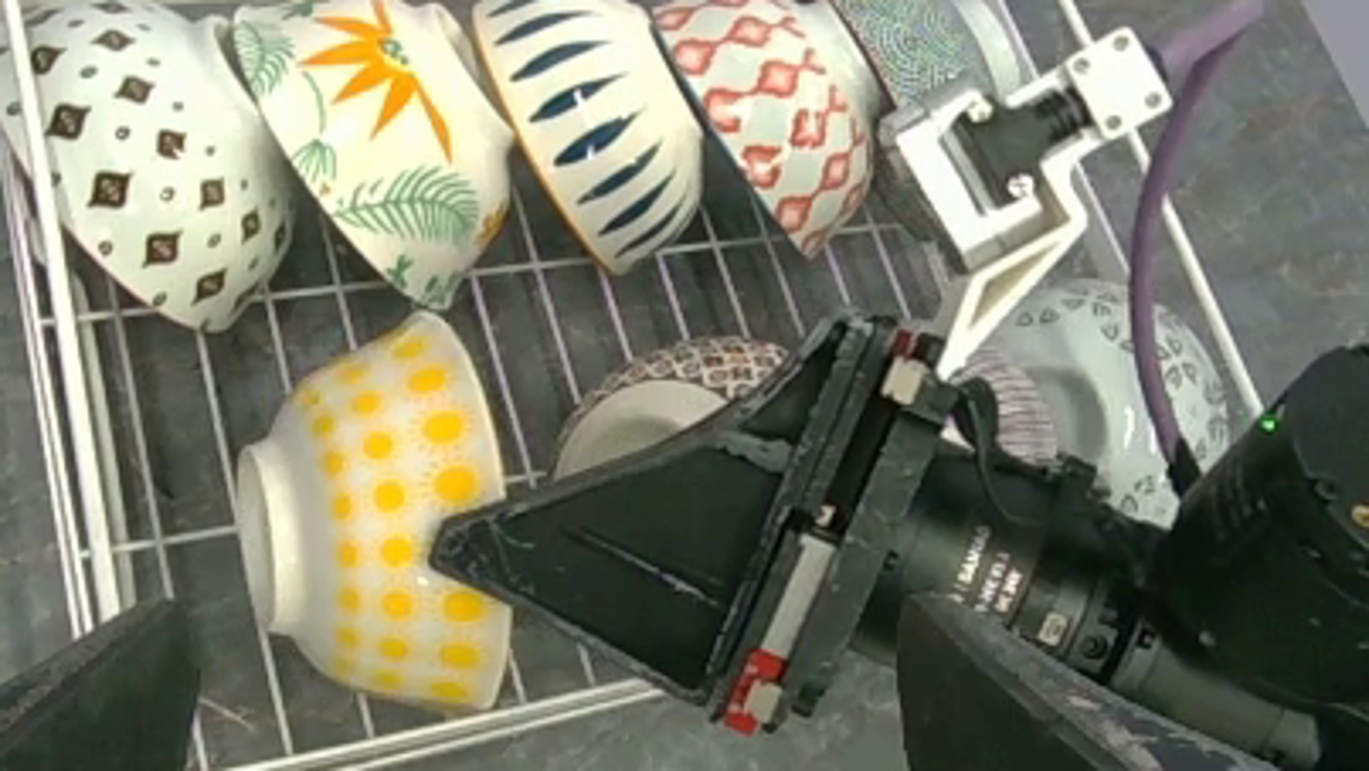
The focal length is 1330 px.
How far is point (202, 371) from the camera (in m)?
0.492
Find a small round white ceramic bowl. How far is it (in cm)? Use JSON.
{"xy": [582, 76], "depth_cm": 44.0}
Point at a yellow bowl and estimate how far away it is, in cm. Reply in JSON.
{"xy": [378, 450], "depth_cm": 34.9}
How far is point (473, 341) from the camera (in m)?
0.541
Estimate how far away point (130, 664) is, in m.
0.126
